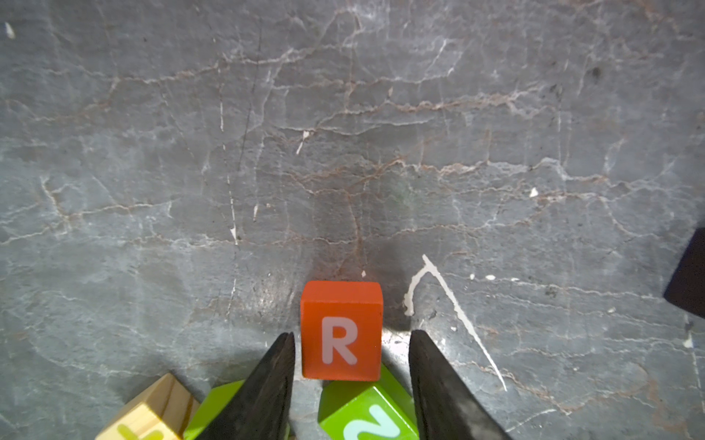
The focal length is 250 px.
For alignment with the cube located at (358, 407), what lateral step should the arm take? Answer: Maybe 2 mm right.
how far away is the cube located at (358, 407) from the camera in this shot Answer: Its depth is about 92 mm.
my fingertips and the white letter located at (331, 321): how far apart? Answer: About 19 mm straight-line.
